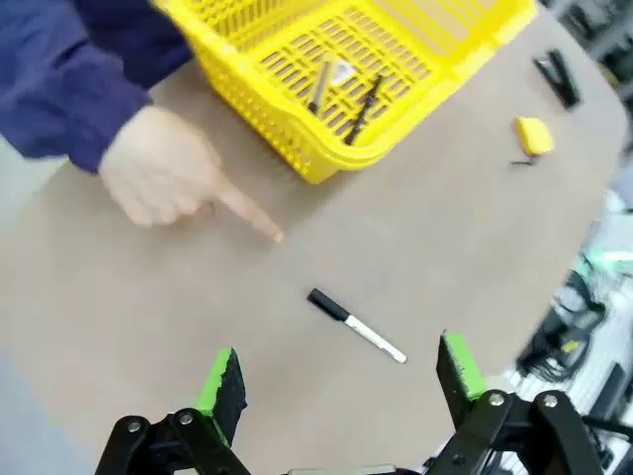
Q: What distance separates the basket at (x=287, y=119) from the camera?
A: 0.23 meters
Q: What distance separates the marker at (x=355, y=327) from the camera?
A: 0.40 meters
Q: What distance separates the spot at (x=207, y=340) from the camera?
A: 0.38 meters
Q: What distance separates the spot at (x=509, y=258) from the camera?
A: 0.46 meters
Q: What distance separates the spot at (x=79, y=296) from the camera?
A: 0.35 meters
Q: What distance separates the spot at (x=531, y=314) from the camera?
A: 0.45 meters
